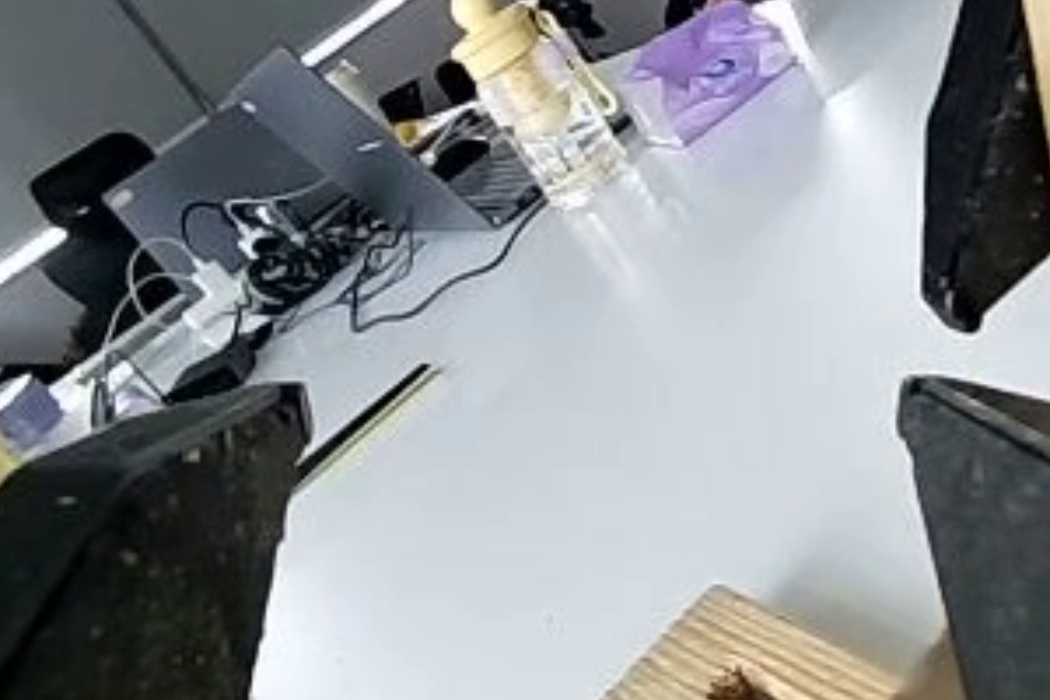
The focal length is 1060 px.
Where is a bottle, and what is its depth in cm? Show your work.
Position in the image: (544, 96)
Endpoints: (492, 118), (578, 58)
Span in the image = √((578 − 492)² + (118 − 58)²) = 105 px
Real span ≈ 8.4 cm
Distance = focal length × real span / span in the image = 1060 × 8.4 / 105 = 84.8 cm
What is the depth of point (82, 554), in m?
0.064
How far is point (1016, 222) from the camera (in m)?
0.137
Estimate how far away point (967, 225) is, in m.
0.135
